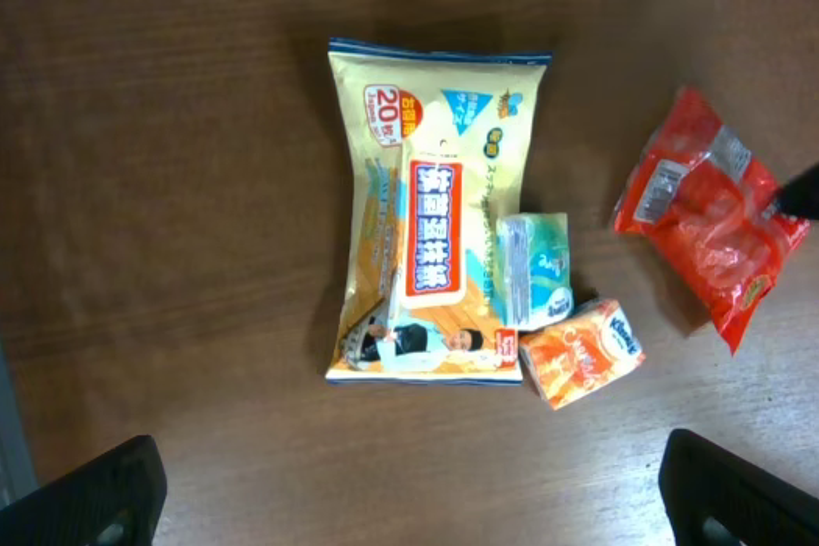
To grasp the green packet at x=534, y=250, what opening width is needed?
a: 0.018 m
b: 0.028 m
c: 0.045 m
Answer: c: 0.045 m
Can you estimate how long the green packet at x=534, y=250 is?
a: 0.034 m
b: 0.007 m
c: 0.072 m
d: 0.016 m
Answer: c: 0.072 m
